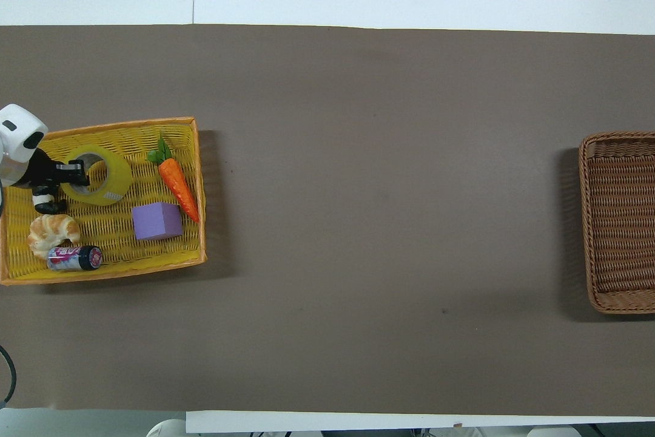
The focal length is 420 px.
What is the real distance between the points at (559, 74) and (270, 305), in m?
0.771
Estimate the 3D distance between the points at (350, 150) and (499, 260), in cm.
37.9
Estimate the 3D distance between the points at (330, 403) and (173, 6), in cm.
89.1
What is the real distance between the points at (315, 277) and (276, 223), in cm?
13.6
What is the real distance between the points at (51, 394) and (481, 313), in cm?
85.8
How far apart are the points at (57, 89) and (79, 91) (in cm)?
4.8
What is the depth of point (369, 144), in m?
0.864
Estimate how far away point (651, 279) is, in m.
0.824
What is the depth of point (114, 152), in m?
0.842
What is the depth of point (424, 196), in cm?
85.3
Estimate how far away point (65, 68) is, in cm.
88.6
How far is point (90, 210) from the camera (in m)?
0.843
